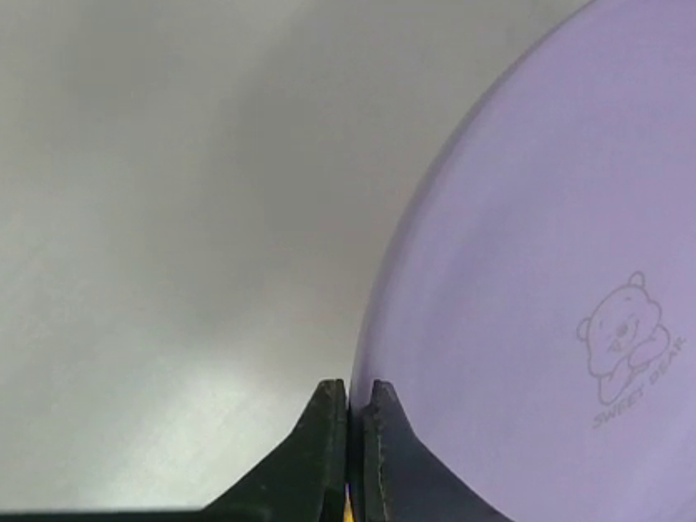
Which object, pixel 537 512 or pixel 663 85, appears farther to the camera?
pixel 537 512

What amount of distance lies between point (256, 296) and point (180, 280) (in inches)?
1.15

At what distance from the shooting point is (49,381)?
0.217 metres

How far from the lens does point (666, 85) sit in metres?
0.158

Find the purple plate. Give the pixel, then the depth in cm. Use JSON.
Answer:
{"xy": [610, 278], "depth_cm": 17.5}

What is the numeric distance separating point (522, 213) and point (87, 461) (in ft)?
0.569

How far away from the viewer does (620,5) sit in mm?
141

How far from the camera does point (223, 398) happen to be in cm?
24.5

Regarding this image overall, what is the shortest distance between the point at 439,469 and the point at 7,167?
0.172 meters

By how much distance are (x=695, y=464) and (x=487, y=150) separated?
0.144m

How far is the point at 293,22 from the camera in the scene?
0.231m

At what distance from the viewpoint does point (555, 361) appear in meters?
0.177

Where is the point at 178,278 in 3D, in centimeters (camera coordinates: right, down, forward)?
(-6.0, 0.6, 23.0)

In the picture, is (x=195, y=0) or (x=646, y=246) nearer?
(x=646, y=246)

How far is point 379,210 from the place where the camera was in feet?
0.849

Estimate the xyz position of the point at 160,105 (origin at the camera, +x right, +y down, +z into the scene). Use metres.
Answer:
(-0.062, -0.051, 0.217)

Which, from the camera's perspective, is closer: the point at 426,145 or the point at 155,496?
the point at 155,496

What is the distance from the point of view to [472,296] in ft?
0.523
